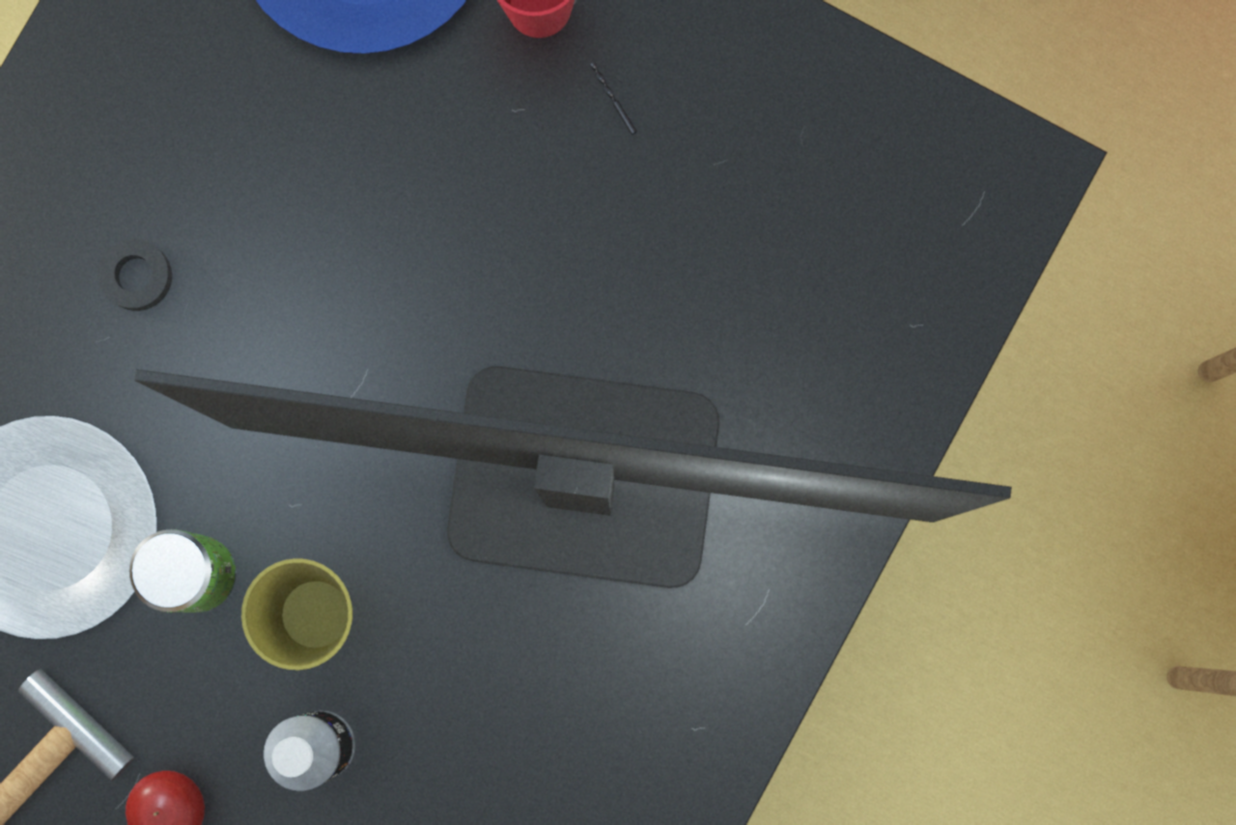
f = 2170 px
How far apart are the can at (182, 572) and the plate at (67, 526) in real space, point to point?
0.6 ft

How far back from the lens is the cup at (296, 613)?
6.1 ft

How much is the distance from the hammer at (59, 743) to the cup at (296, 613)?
0.7 ft

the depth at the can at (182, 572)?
5.7 ft

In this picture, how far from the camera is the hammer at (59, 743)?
6.0 ft

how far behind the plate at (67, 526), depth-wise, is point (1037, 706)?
2.6 ft

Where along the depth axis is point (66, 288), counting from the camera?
6.2 ft

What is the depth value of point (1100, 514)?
8.8 ft

